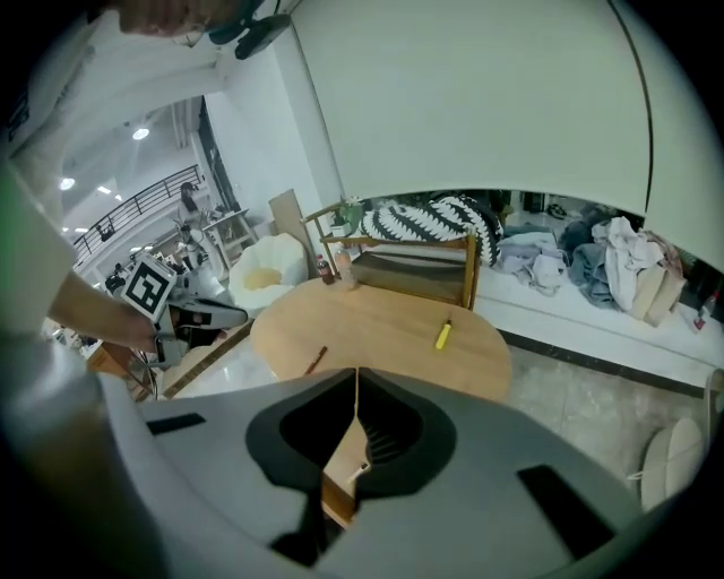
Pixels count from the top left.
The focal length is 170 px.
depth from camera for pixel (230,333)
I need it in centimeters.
137.0 centimeters
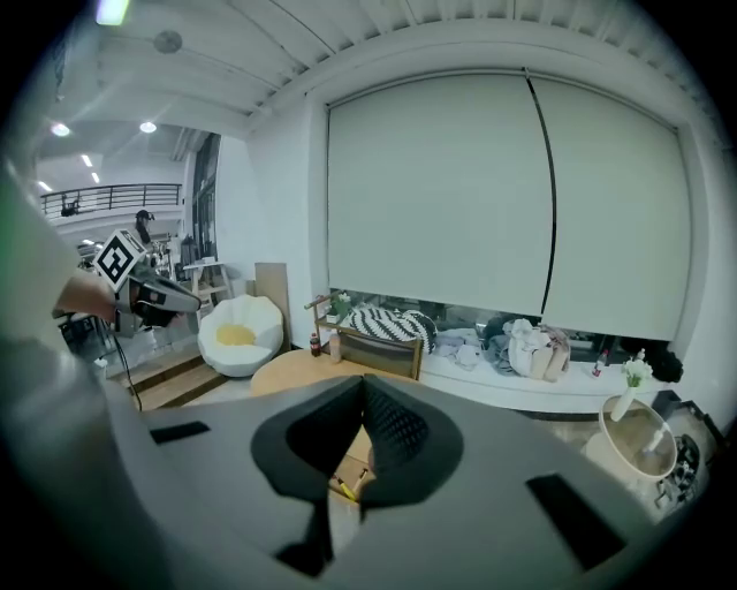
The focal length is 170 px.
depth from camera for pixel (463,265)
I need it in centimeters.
108.7 centimeters
